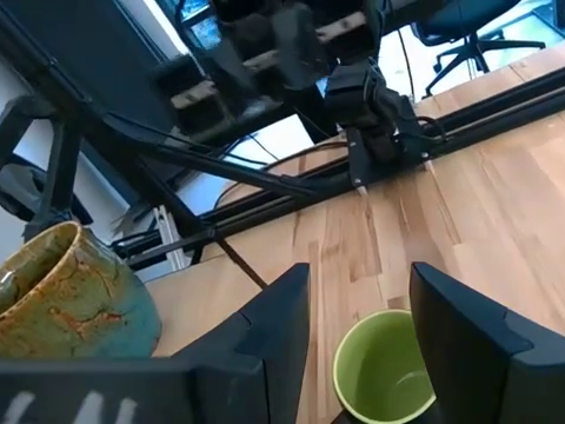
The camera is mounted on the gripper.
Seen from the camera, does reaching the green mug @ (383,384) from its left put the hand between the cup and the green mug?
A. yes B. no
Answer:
A
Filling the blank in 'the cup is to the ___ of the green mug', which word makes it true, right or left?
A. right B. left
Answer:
B
